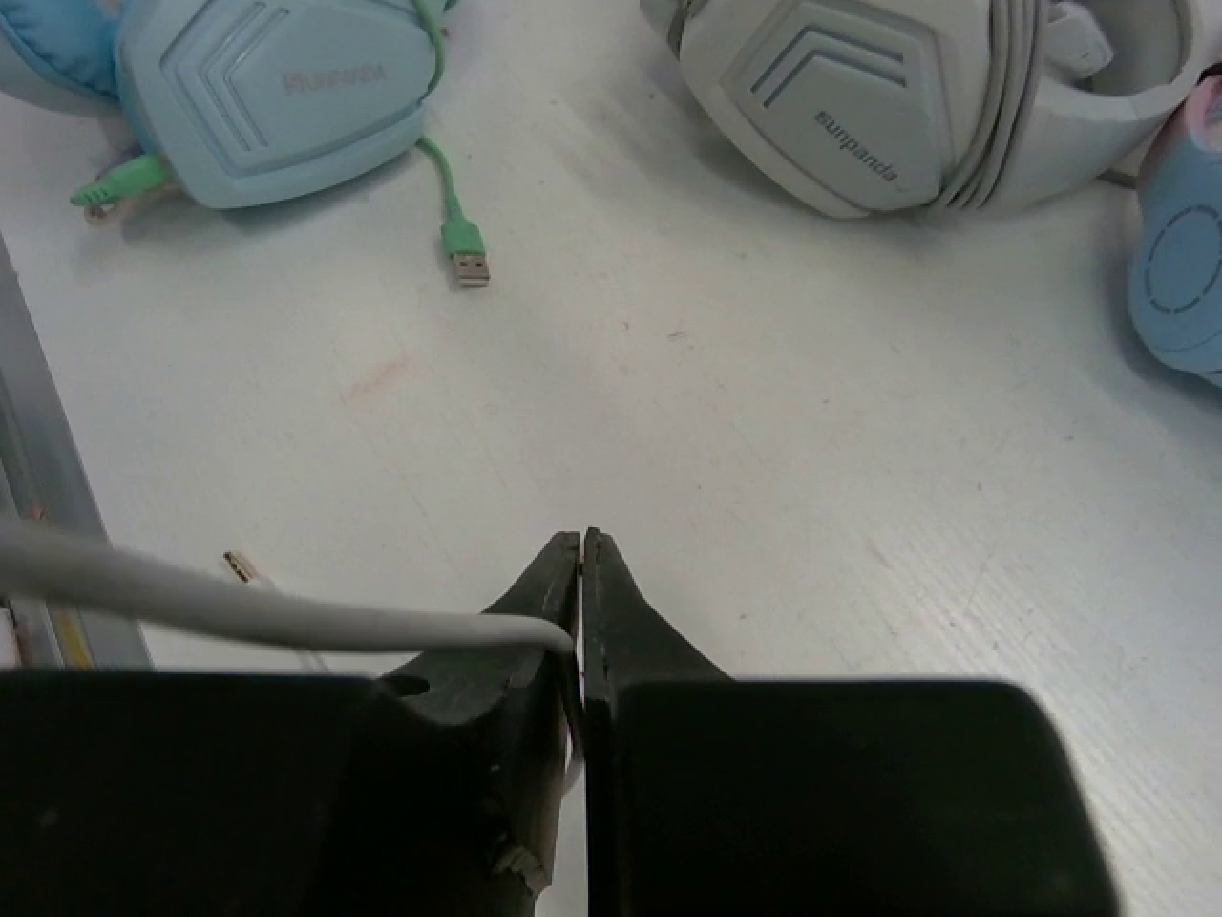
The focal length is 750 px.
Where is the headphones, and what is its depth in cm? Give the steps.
Position in the image: (875, 106)
Opposite edges: (705, 108), (1175, 108)
Span in the image = 1175 − 705 = 470 px
Actual span ≈ 15.8 cm
Distance from the camera = focal length × actual span / span in the image = 750 × 15.8 / 470 = 25.2 cm
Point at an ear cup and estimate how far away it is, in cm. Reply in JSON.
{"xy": [62, 37], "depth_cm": 24.5}
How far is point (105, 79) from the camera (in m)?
0.26
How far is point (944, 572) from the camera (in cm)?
23.5
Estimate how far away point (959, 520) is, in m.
0.24
